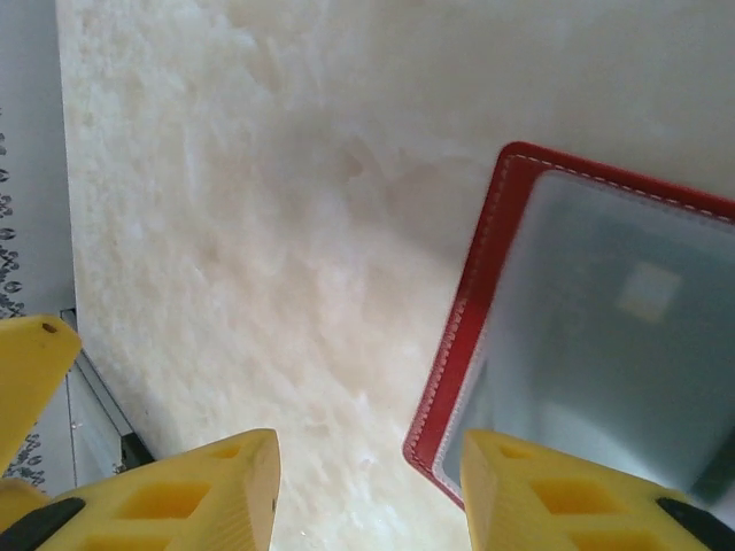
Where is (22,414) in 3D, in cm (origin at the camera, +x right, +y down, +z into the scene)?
(-11.1, 4.3, 14.4)

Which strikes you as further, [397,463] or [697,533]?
[397,463]

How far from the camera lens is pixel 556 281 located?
112 millimetres

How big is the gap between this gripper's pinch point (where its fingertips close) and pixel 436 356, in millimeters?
54

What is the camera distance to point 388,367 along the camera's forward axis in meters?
0.158

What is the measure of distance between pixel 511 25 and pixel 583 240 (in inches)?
2.19

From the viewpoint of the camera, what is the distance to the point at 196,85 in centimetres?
22.1

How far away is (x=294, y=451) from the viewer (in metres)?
0.209

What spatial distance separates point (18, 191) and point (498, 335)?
0.504 meters

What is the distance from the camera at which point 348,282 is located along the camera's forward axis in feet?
0.543

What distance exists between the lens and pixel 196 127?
0.748 ft

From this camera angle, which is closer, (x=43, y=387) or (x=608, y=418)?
(x=608, y=418)

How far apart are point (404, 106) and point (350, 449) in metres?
0.129

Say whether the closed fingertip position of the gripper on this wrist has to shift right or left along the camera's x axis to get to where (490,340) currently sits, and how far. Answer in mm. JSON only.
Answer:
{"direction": "right", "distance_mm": 34}

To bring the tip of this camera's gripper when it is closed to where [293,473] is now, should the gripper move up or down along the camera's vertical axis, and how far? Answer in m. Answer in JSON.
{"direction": "down", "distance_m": 0.056}

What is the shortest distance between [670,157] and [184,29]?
0.736 ft

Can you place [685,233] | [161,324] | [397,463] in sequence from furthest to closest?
[161,324] > [397,463] > [685,233]

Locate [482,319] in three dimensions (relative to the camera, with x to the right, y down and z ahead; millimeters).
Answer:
(33, 11, 128)

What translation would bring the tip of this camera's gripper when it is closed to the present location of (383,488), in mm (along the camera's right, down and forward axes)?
(5, 43, 76)

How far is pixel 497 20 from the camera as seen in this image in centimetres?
11.2

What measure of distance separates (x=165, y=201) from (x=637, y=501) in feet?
0.885

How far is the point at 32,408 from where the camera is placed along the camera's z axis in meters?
0.146

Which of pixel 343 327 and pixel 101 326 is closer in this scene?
pixel 343 327

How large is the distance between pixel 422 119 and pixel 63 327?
13.3 cm

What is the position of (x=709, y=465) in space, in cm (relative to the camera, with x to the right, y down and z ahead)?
(6.9, 3.8, 9.1)

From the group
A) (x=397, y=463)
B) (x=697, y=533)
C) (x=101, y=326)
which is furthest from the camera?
(x=101, y=326)

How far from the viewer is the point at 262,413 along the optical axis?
224 mm
